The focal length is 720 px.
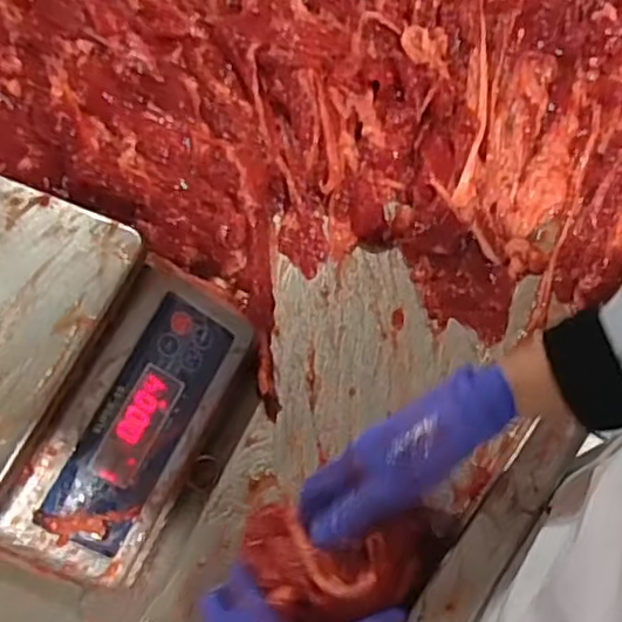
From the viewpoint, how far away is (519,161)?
0.639 metres

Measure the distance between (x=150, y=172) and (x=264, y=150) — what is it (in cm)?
9.7

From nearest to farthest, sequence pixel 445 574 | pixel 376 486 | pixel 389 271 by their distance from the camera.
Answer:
pixel 376 486
pixel 445 574
pixel 389 271

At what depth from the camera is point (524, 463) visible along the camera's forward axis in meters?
0.499

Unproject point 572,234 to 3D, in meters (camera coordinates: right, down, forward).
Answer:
(0.226, -0.062, 0.609)

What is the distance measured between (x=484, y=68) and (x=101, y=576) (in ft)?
1.720

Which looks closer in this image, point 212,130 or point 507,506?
point 507,506

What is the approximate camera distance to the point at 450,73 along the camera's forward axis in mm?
667

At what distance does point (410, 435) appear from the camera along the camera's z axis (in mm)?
422

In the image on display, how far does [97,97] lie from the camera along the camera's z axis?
630 millimetres

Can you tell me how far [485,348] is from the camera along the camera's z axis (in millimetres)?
578

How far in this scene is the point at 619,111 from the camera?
649mm

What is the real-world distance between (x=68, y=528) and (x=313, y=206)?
0.330 metres

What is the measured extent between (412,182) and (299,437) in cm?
24.8

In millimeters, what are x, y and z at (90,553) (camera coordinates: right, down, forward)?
(-146, 166, 482)

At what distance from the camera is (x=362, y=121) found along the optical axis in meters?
0.660

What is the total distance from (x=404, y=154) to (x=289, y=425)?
265mm

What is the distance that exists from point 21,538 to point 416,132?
1.501ft

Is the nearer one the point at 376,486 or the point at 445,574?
the point at 376,486

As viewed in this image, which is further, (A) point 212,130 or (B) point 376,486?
(A) point 212,130

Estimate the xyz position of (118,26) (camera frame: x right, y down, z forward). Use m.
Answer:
(-0.151, -0.225, 0.644)

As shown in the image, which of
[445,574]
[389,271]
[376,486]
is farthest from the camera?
[389,271]

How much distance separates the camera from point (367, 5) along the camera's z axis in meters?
0.682
